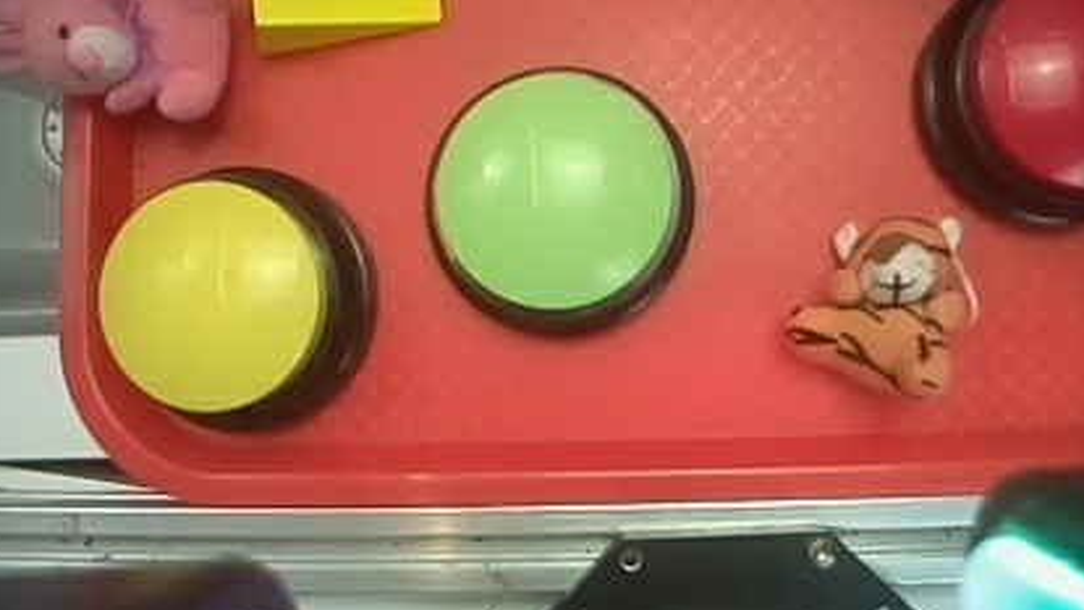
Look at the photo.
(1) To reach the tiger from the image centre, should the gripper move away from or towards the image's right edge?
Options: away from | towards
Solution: towards
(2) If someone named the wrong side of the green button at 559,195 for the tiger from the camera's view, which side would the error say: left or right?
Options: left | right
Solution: left
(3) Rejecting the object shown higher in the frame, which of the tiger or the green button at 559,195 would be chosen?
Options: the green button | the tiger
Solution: the tiger
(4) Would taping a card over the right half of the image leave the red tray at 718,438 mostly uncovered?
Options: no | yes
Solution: no
